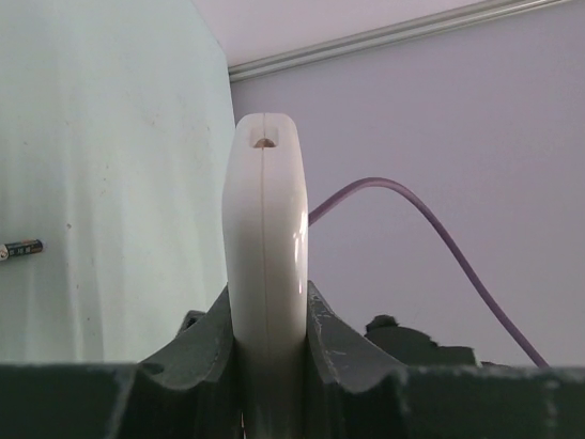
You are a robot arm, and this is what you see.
For this photo, is the surface at (30, 26) or the surface at (285, 29) closer to the camera?
Answer:
the surface at (30, 26)
Please give distance of the surface at (332, 270) from the surface at (285, 29).
Answer:
0.496 m
The surface at (518, 4) to the surface at (297, 172), how far?
Answer:
0.970 m
For this image, is the camera closer to the surface at (518, 4) or not, when compared with the surface at (173, 303)? True or false?
Answer:
false
I need to know which of the surface at (297, 172) and the surface at (332, 270) is farther from the camera.
Answer:
the surface at (332, 270)
How much distance separates the camera from the surface at (499, 235)?
Answer:
0.800 m
